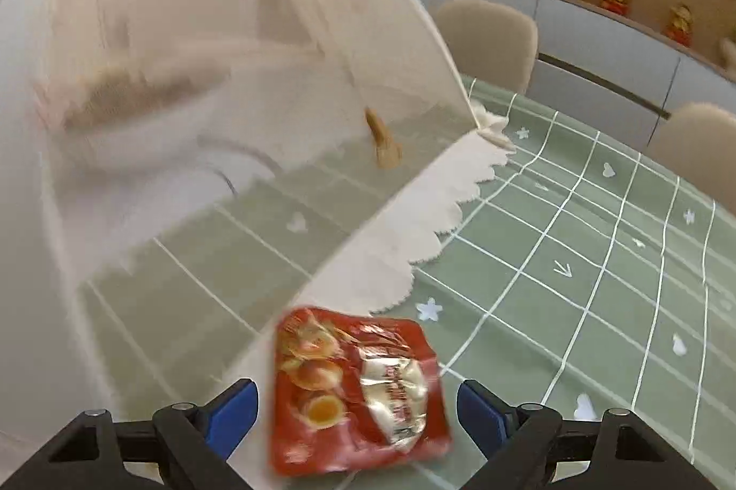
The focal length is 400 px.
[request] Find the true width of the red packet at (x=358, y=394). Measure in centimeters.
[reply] 6.7 centimeters
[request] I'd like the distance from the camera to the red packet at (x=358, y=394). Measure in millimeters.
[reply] 151 millimeters
